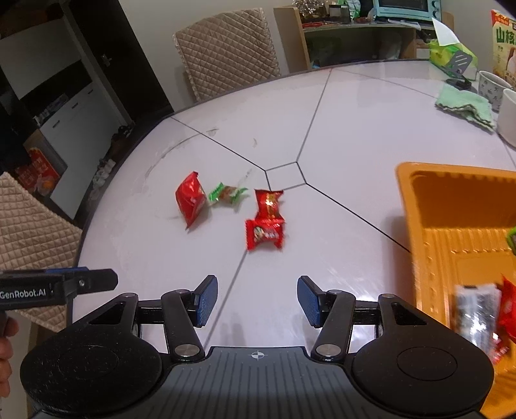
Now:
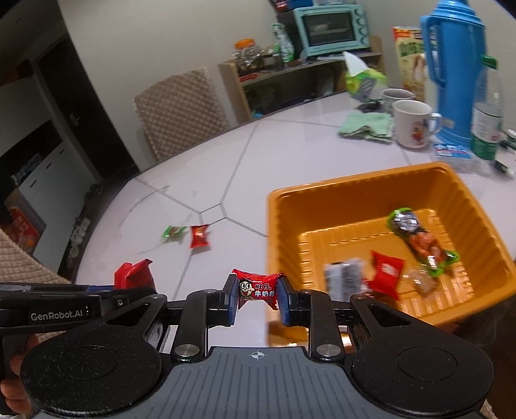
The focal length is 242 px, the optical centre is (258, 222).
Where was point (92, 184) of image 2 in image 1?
[120, 126]
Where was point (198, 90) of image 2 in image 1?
[251, 31]
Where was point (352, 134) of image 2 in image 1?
[453, 110]
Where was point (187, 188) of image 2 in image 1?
[244, 134]
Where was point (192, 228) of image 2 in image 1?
[256, 192]
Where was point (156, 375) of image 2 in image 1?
on the gripper
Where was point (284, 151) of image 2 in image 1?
[374, 110]
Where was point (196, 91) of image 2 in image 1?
[248, 31]
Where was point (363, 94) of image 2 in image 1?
[456, 68]
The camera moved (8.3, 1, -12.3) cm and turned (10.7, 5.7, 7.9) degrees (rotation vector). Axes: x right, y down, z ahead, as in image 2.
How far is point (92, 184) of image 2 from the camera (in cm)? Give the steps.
In image 1: (120, 126)
Lens distortion: too large to triangulate
Depth by eye ≈ 261.3 cm
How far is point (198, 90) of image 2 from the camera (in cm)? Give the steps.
In image 1: (251, 31)
Lens distortion: too large to triangulate
Depth by eye ≈ 108.7 cm
